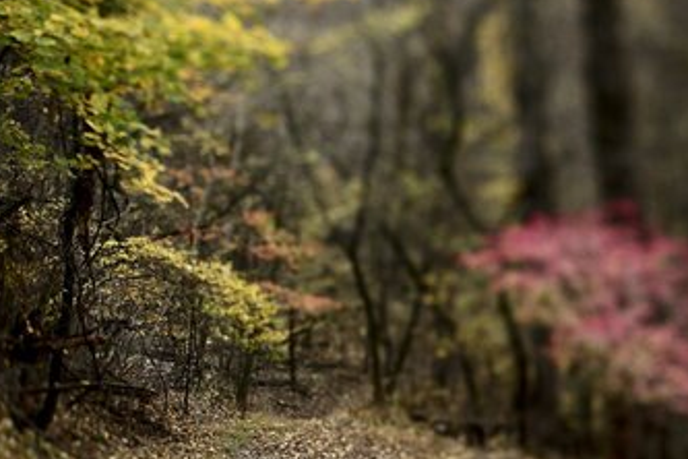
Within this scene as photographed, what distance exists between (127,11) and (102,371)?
2.05m

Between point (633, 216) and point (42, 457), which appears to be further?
point (633, 216)

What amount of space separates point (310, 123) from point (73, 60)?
174 inches

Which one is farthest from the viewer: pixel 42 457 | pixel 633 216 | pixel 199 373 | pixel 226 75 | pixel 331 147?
pixel 633 216

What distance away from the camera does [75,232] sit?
3965 mm

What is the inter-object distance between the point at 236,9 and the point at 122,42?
5.17 ft

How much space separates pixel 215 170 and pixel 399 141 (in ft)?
22.2

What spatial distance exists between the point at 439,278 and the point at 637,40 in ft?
43.8

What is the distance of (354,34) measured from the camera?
12.4 meters

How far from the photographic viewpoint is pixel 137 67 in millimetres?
4092

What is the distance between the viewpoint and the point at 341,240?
6.43m

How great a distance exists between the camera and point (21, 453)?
3.45 m

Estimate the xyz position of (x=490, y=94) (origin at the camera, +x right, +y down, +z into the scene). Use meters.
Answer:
(2.91, -2.72, 17.11)

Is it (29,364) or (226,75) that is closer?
(29,364)

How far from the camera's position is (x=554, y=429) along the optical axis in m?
10.9

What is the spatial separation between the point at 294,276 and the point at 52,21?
79.3 inches

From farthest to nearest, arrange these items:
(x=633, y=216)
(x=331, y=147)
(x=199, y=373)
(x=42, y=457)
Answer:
(x=633, y=216), (x=331, y=147), (x=199, y=373), (x=42, y=457)

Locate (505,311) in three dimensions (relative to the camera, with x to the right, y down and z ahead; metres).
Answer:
(1.98, 1.02, 10.52)

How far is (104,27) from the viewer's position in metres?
4.05

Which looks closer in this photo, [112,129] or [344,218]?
[112,129]

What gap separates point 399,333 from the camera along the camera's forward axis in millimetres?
6534

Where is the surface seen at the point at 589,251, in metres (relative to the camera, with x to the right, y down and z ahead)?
(2.98, 0.27, 10.48)

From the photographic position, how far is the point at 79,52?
3999 millimetres
